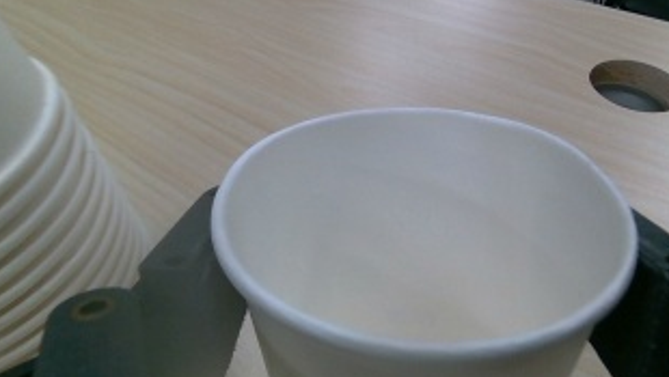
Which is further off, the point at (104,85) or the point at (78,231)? the point at (104,85)
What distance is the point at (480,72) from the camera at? about 26.6 centimeters
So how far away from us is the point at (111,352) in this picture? about 5.7 centimeters
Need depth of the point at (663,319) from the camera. about 6.6 centimeters
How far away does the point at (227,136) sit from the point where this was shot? about 24.2 centimeters
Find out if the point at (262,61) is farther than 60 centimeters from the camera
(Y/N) N
